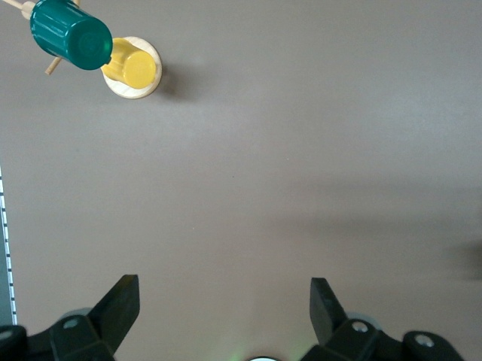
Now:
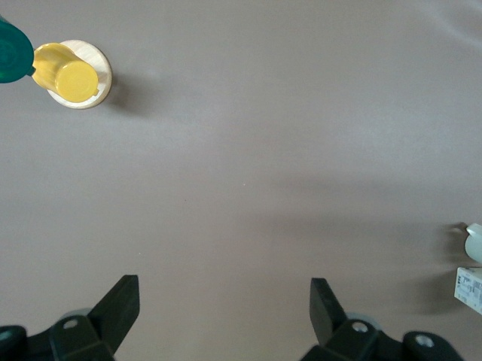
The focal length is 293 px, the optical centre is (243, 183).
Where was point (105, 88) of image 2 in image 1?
[157, 77]
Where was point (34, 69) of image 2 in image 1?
[110, 58]
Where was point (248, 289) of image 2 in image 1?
[294, 258]
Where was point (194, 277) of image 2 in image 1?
[244, 249]
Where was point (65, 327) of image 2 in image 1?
on the gripper
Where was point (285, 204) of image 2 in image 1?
[327, 175]
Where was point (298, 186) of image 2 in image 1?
[339, 157]
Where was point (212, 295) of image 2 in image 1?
[260, 265]
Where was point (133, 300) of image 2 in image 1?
on the gripper
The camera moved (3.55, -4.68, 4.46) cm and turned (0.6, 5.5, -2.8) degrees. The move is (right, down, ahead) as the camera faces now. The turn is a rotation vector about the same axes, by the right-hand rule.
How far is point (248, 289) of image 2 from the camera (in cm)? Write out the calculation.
Same point in image 1: (294, 258)
Lens distortion: small
Corrected for the turn = (294, 258) rotated by (-0.6, -5.5, 2.8) degrees = (262, 262)
Parallax in y = 262 - 289 = -27 px
Pixels from centre = 262 - 183 = 79 px
Depth = (focal length * move down - pixels from centre * move ahead) / parallax = (293 * (-4.68) - 79 * 4.46) / (-27) = (-1371.24 - 352.34) / (-27) = -1723.58 / (-27) = 63.8 cm
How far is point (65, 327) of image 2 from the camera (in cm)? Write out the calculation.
Same point in image 1: it moves with the camera, so can't triangulate
Estimated depth: about 10.1 cm
